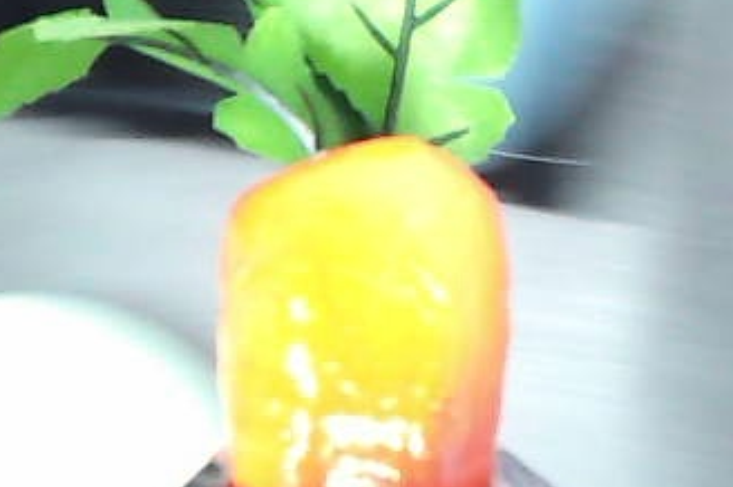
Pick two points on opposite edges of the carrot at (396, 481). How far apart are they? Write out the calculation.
Real span ≈ 2.7 cm
Endpoints: (231, 481), (490, 481)
Span in the image = 490 - 231 = 259 px
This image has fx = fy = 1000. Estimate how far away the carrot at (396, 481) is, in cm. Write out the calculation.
Distance = focal length × real span / span in the image = 1000 × 2.7 / 259 = 10.4 cm
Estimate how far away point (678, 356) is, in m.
0.286
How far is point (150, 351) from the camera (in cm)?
32.5
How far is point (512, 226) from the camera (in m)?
0.314
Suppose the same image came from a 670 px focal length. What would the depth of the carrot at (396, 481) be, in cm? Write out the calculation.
Distance = focal length × real span / span in the image = 670 × 2.7 / 259 = 7.0 cm
